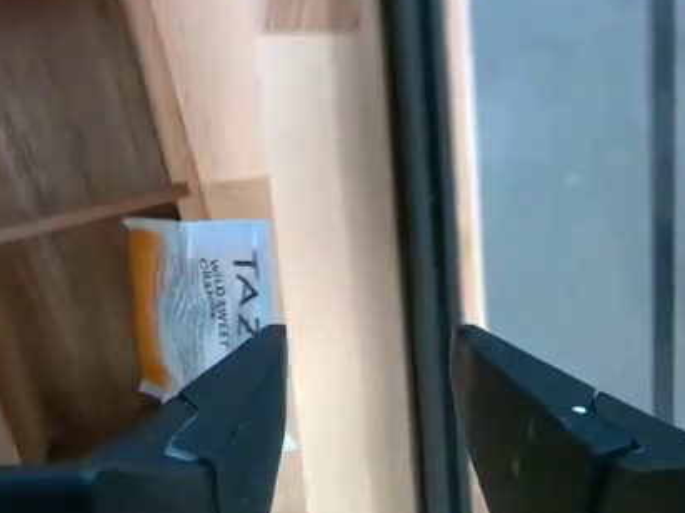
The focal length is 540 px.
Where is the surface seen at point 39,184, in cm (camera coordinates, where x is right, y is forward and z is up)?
(-10.7, 18.8, 2.6)

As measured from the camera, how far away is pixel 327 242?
0.743ft

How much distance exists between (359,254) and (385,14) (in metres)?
0.099

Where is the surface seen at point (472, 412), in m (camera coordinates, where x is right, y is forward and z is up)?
(0.023, 0.095, -0.027)

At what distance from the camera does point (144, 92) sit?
19.2 centimetres

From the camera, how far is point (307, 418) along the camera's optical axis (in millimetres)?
233

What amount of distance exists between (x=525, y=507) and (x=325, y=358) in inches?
6.24

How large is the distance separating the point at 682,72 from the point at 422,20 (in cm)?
147.0

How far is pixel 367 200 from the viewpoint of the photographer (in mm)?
230

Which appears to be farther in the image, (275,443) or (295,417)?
(295,417)

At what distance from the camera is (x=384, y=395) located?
244 millimetres

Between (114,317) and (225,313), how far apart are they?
7.3 cm

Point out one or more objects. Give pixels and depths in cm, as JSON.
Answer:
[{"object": "orange-and-white sachet", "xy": [207, 305], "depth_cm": 15.3}]

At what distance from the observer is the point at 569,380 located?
0.081 metres

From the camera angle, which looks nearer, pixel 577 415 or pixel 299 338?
pixel 577 415

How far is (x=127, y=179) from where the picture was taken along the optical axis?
196mm

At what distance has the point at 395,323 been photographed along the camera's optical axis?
24.1 centimetres

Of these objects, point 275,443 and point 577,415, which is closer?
point 577,415
